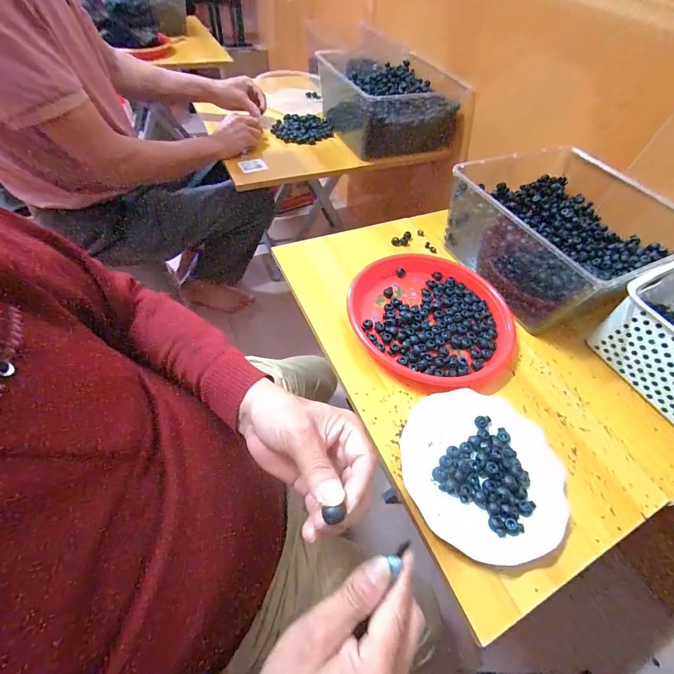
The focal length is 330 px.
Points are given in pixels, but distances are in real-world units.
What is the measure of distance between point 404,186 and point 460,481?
1.361 meters

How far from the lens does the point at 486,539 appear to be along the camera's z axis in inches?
13.39

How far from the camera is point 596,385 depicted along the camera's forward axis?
0.486m

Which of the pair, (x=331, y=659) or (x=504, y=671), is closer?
(x=331, y=659)

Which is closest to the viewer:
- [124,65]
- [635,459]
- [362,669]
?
[362,669]

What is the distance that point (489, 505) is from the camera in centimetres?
35.6

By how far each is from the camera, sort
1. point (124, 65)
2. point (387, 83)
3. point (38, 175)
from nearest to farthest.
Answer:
point (38, 175)
point (124, 65)
point (387, 83)

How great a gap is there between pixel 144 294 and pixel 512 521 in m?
0.461

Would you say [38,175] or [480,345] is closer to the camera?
[480,345]

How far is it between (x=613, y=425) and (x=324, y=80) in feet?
3.527

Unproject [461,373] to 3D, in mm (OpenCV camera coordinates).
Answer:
(174, 50, 456)

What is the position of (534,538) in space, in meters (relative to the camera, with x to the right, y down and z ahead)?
(0.205, 0.210, 0.340)

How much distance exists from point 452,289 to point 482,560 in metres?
0.383

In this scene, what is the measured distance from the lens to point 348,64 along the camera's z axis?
1.019 metres

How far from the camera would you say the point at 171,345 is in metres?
0.331

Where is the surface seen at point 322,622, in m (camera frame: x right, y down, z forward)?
(-0.010, 0.190, 0.218)

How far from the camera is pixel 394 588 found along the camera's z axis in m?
0.232

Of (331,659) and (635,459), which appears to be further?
(635,459)

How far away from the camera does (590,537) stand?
1.187 feet

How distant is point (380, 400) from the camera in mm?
440

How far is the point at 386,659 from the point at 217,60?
166.7 centimetres

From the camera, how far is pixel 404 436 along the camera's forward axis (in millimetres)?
407

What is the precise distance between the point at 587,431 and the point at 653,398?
0.119 m
